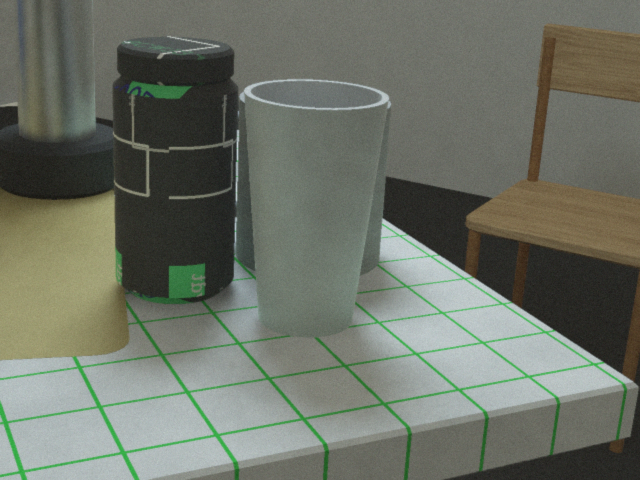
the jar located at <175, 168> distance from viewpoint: 48.9 centimeters
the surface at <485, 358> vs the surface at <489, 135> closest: The surface at <485, 358>
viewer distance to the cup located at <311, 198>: 46.1 centimeters
